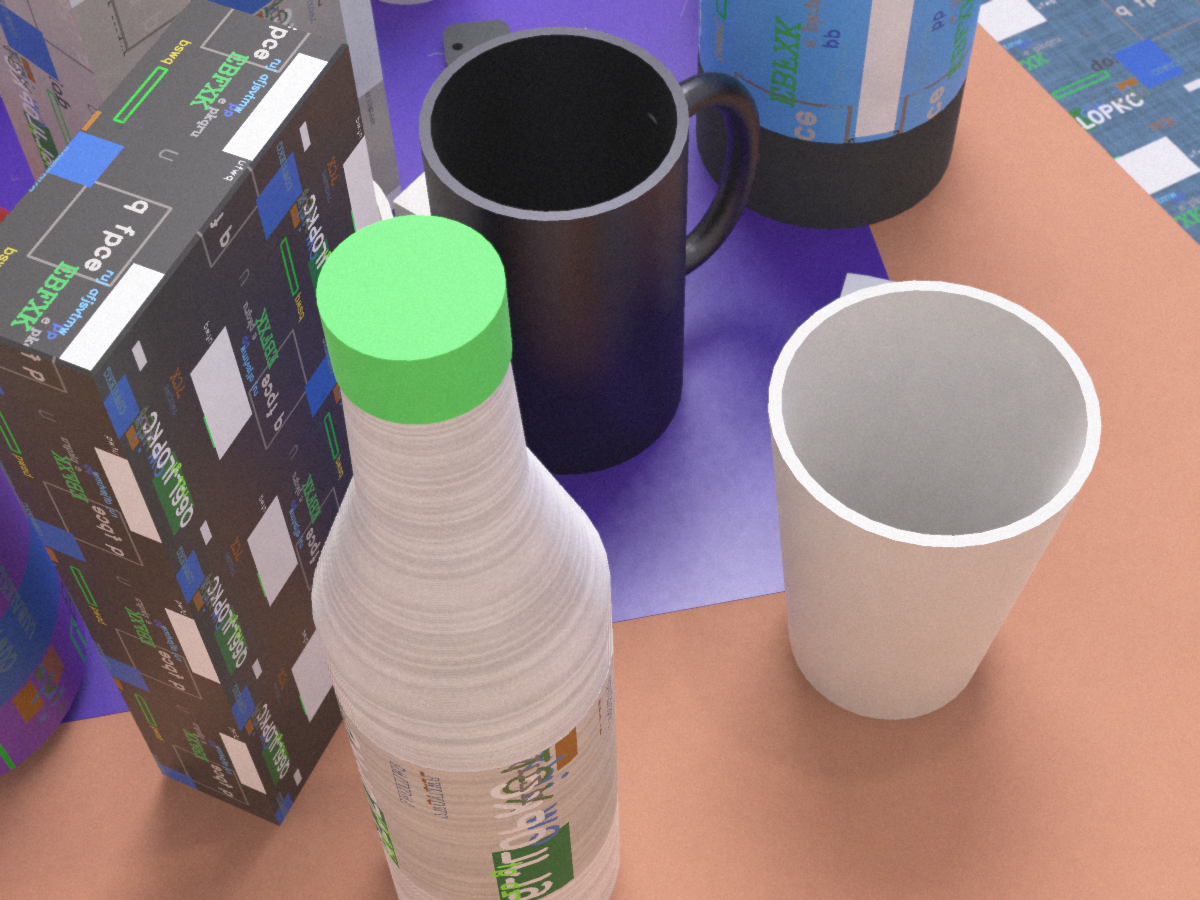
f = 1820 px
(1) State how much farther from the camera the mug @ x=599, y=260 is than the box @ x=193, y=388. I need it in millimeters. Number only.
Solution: 112
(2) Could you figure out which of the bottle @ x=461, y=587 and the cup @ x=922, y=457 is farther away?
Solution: cup
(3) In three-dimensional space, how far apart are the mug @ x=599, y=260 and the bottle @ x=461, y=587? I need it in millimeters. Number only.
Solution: 160
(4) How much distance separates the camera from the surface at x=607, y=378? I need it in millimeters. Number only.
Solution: 510
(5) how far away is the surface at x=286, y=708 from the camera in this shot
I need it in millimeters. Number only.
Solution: 458
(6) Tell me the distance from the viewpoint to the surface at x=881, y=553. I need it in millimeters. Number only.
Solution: 411
